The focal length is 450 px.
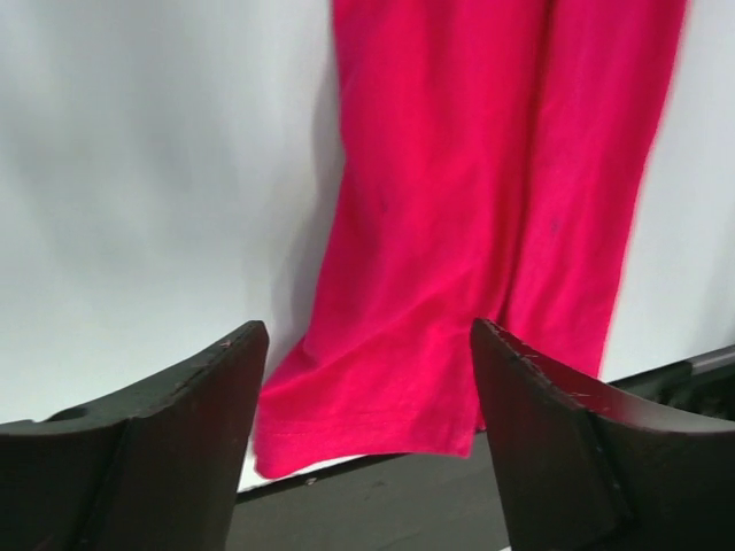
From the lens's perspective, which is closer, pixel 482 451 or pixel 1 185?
pixel 1 185

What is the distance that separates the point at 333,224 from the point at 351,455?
0.125m

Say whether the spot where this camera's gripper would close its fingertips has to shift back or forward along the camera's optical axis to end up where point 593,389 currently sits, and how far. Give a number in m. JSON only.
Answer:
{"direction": "back", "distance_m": 0.063}

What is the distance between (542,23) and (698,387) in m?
0.312

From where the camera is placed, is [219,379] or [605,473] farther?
[219,379]

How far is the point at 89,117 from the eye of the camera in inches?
5.91

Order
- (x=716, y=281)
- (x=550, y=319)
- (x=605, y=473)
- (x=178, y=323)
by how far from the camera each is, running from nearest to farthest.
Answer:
1. (x=605, y=473)
2. (x=178, y=323)
3. (x=550, y=319)
4. (x=716, y=281)

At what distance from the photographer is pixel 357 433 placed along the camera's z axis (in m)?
0.235

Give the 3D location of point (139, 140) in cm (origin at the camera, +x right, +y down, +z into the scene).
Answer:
(-8.2, -4.9, 15.8)

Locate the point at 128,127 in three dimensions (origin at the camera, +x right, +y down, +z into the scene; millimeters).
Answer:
(-85, -53, 155)

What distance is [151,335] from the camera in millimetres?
184

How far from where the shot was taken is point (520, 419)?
4.00 inches

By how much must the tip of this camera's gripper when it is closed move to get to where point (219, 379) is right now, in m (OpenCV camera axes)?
(-0.034, 0.006, -0.044)

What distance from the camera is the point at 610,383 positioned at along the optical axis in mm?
319

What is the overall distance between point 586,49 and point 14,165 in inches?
9.41

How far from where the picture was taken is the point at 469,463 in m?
0.285

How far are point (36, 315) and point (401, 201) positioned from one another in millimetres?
151

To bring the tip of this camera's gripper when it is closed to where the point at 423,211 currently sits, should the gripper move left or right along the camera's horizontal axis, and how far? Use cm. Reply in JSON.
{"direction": "right", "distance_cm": 2.6}

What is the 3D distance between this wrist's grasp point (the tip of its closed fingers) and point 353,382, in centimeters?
8.2

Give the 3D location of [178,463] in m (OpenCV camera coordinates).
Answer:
(-0.036, 0.034, 0.083)

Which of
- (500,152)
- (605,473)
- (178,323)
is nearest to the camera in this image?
(605,473)

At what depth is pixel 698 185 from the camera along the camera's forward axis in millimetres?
280

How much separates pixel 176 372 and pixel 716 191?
33.7 cm

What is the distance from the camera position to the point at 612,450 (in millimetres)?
64

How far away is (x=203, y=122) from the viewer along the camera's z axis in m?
0.164

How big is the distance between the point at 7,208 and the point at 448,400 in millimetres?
215

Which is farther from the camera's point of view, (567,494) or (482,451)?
(482,451)
